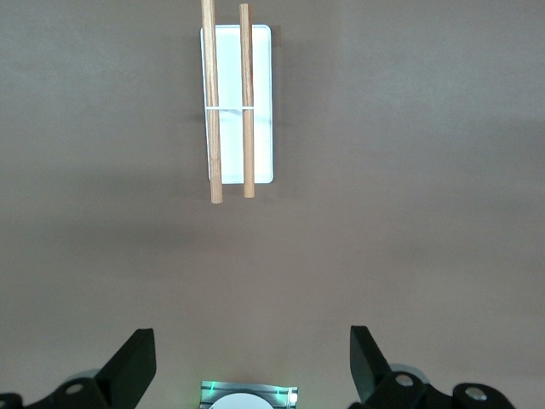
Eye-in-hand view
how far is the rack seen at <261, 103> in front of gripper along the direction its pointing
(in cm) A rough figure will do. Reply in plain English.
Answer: Looking down the gripper's axis, the fingertips are behind the rack seen at <261, 103> by 37 centimetres.
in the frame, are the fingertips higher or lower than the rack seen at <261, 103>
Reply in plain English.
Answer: The fingertips are lower in the frame.
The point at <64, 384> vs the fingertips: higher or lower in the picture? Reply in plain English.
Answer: In the picture, the point at <64, 384> appears lower than the fingertips.
